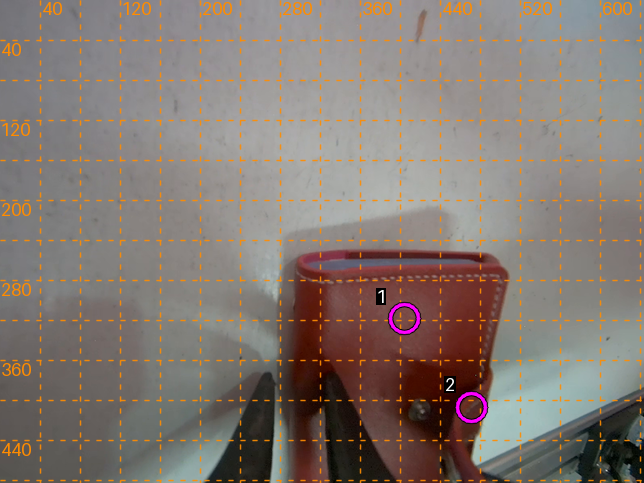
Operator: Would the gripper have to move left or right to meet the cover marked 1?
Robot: Right.
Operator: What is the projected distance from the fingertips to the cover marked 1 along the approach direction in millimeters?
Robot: 7 mm.
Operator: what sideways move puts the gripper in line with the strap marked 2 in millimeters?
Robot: Right by 61 mm.
